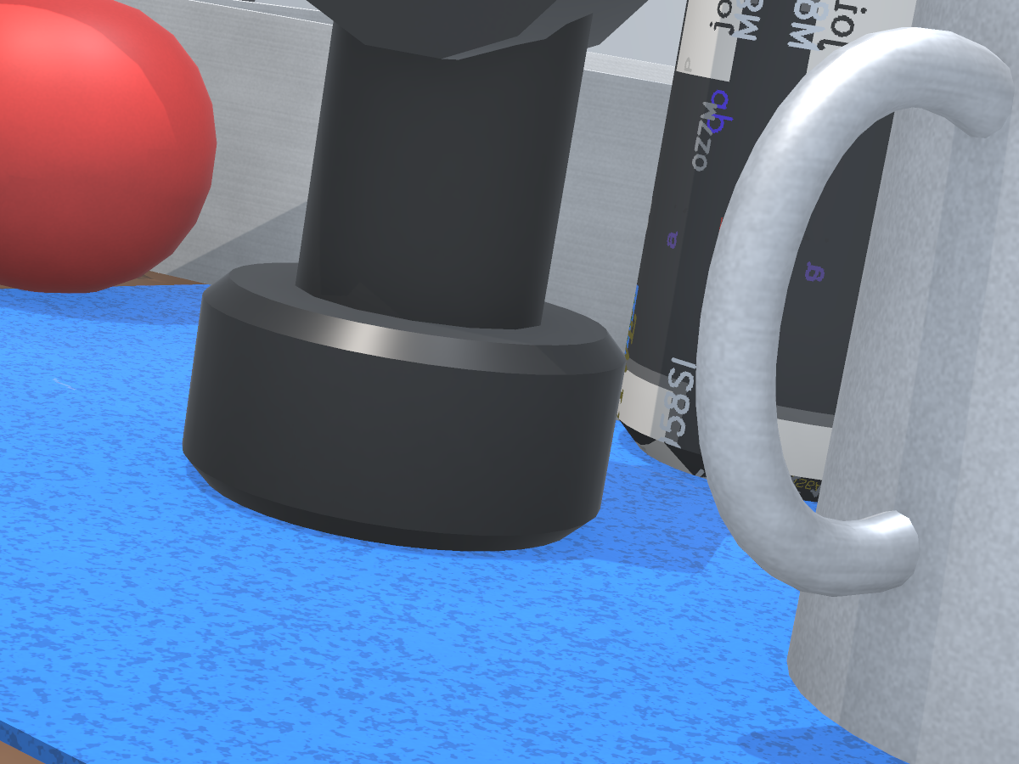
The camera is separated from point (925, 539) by 0.261 metres.
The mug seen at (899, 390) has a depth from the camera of 0.266 metres.
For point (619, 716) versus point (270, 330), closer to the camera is point (619, 716).
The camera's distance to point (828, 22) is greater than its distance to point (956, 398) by 0.128 metres.
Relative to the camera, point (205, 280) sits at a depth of 0.552 metres.
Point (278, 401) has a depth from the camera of 0.322 metres.
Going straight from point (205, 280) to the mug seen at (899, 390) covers 0.318 metres.
